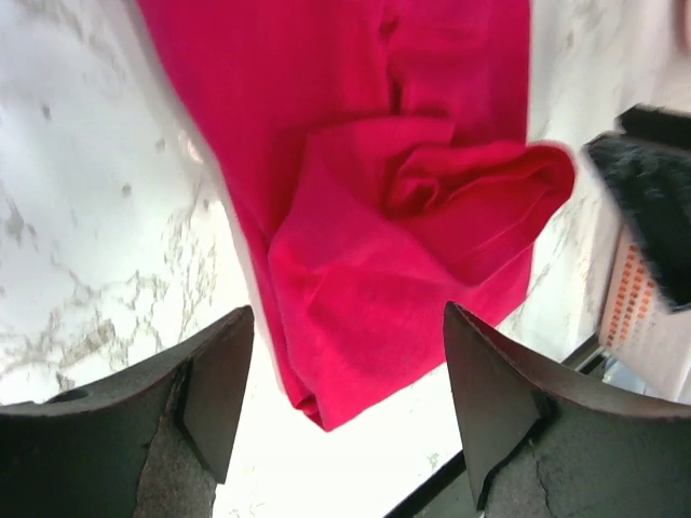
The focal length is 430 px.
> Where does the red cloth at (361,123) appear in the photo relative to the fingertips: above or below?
Above.
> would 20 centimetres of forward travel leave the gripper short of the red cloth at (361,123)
No.
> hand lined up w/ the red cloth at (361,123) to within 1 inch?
Yes.
